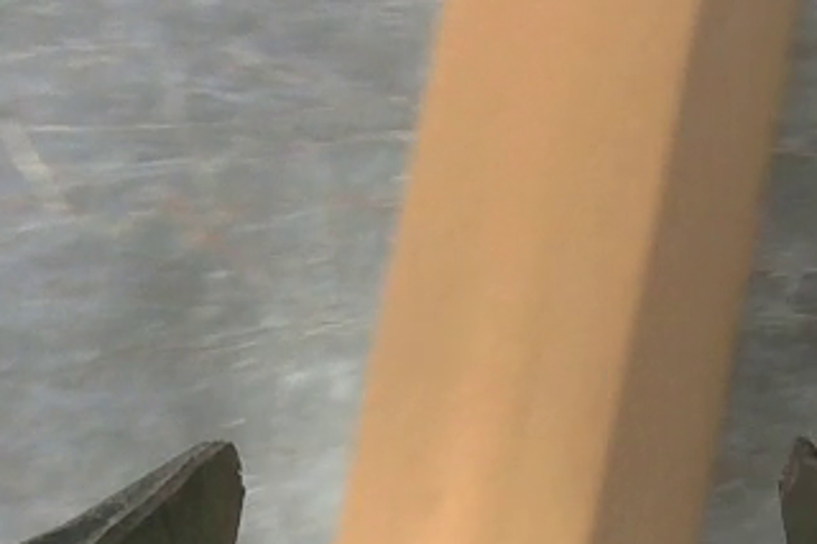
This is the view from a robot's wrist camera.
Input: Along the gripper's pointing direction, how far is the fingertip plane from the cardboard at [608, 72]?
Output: 11.5cm
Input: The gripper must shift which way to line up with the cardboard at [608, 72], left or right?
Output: Right
